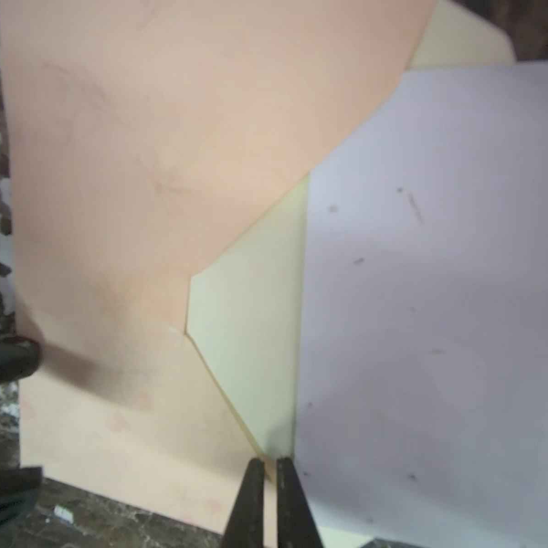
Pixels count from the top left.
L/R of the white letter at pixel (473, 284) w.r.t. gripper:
right
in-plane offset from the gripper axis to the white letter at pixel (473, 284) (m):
right 0.054; up 0.049
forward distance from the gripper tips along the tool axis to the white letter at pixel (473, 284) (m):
0.008
